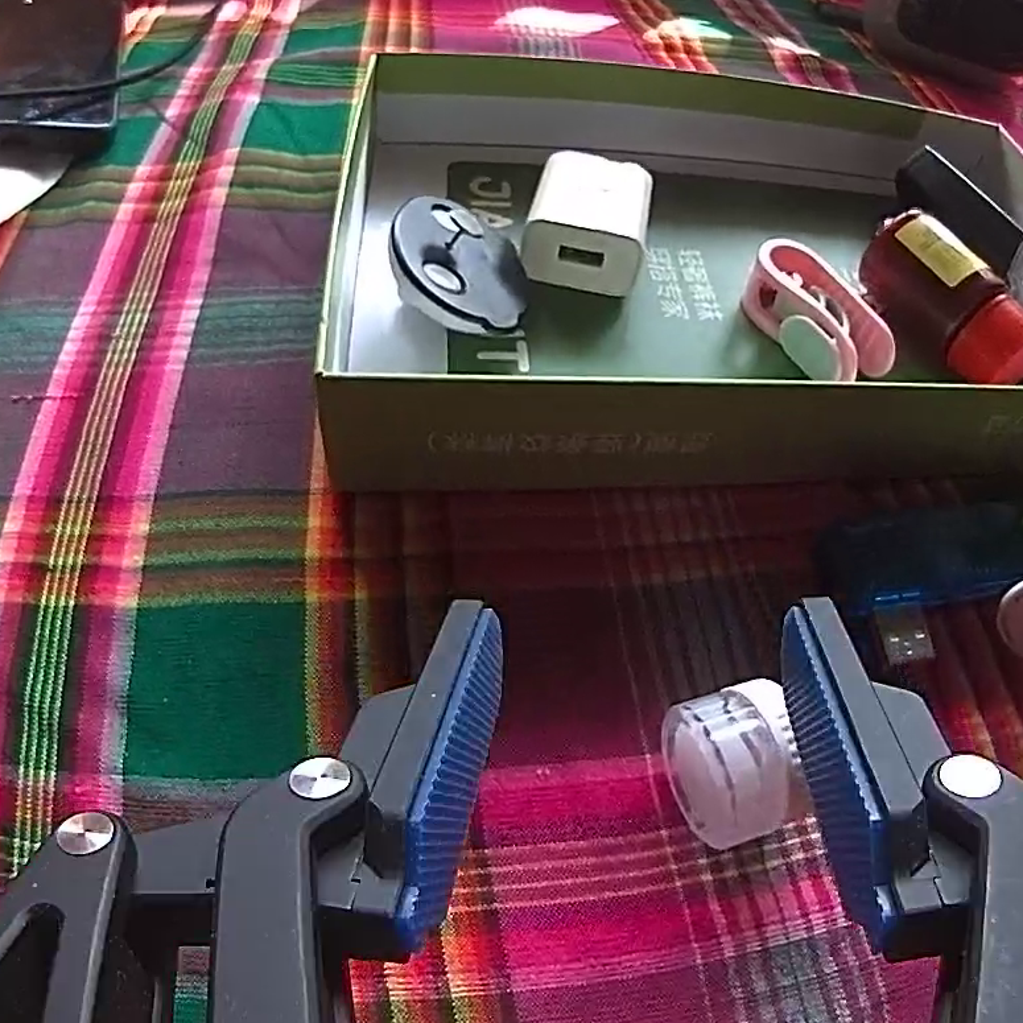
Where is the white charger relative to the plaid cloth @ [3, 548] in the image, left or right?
right
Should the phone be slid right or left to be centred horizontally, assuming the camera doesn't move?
right
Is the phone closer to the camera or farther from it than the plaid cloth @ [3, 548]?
farther
